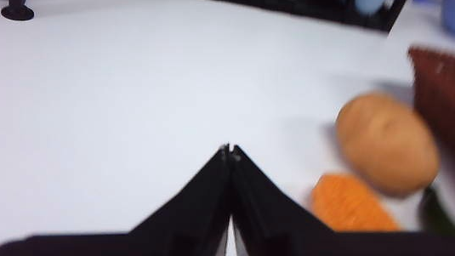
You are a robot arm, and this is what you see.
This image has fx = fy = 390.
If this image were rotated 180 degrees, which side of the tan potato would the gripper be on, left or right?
right

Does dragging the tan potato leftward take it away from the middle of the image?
no

